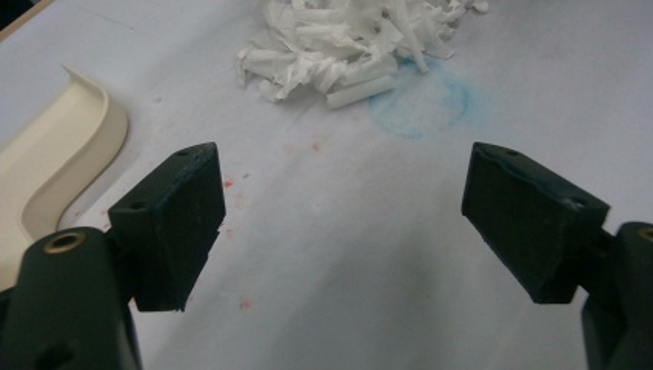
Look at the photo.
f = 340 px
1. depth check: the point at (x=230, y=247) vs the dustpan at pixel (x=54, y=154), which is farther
The dustpan at pixel (x=54, y=154) is farther.
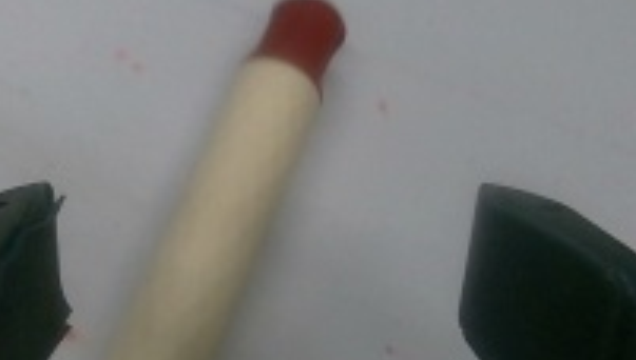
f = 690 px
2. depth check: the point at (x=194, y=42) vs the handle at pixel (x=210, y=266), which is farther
The point at (x=194, y=42) is farther.
